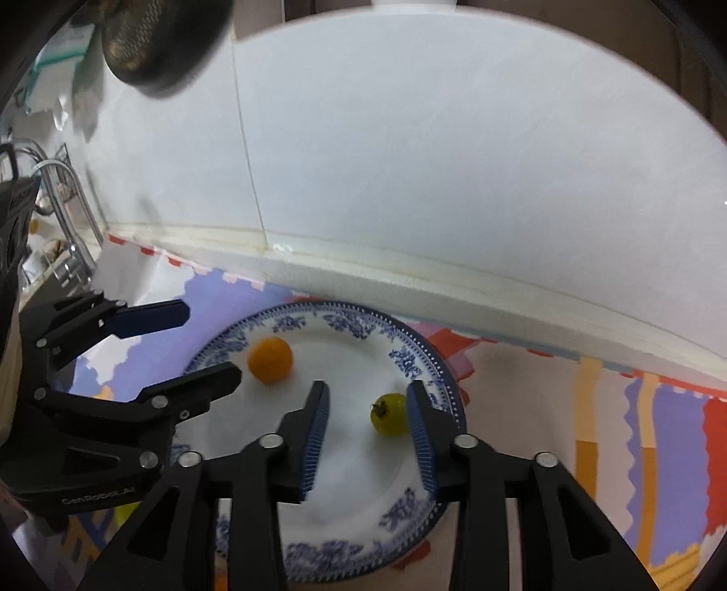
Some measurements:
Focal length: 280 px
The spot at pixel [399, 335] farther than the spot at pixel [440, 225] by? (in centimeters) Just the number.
3.2
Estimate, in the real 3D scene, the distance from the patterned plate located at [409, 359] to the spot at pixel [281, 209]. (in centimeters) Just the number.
16.6
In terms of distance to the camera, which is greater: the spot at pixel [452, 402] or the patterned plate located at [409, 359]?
patterned plate located at [409, 359]
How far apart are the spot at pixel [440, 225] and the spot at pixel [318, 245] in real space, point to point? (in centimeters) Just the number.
10.8
